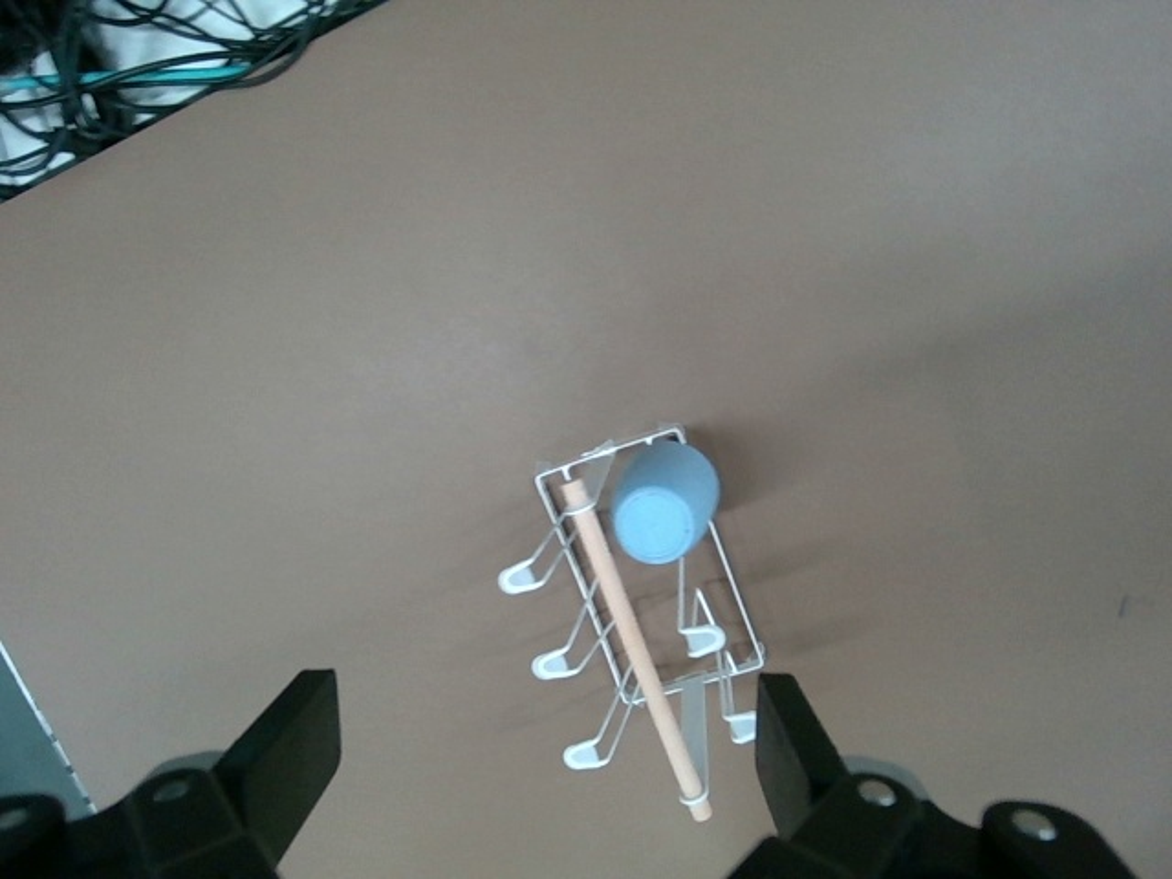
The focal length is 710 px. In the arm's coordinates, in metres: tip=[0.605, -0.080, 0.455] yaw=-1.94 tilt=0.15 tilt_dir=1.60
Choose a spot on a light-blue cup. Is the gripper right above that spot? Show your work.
Light-blue cup: at (669, 486)
Going straight down, the gripper lands at: (644, 466)
Error right in the image ≈ 0.018 m
Error up in the image ≈ -0.008 m
Image right, in the arm's axes = (cos(yaw), sin(yaw)) = (cos(-1.94), sin(-1.94)) = (-0.361, -0.933)
Image up, in the arm's axes = (-sin(yaw), cos(yaw)) = (0.933, -0.361)
Move = error right × image right + error up × image up = 0.018 × (-0.361, -0.933) + (-0.008) × (0.933, -0.361) = (-0.014, -0.014) m
Target = tip + move = (0.605, -0.080) + (-0.014, -0.014) = (0.591, -0.094) m
Length of the move = √((-0.014)² + (-0.014)²) = 0.01980 m
Lined up (within 0.02 m)? 0.01980 < 0.02, so yes
